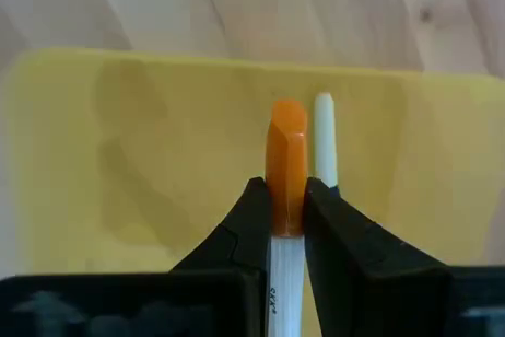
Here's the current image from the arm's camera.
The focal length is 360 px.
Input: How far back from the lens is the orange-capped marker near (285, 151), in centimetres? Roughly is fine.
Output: Estimated at 9 cm.
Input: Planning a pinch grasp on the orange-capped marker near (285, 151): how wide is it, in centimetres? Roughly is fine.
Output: Roughly 1 cm.
